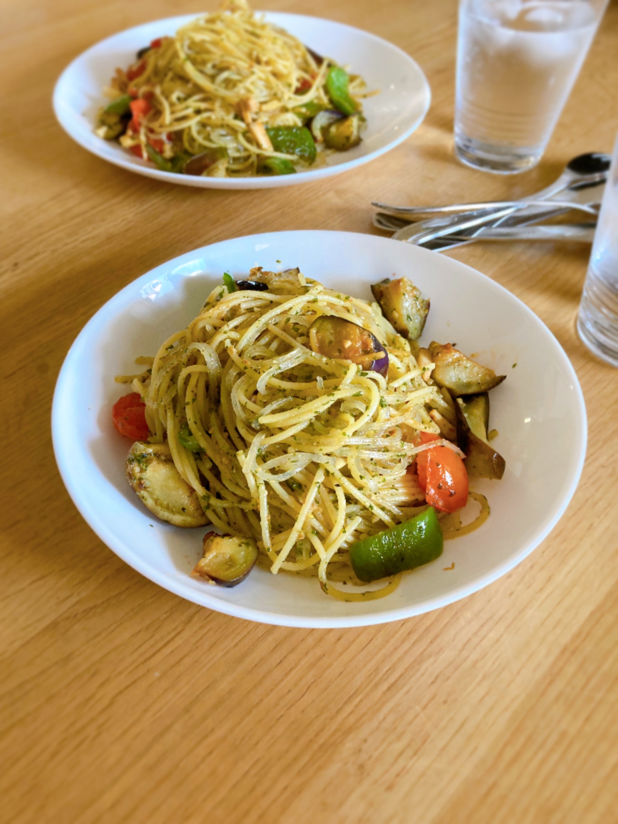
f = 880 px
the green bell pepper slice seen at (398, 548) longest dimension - 40 mm
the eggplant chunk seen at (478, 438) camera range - 401 mm
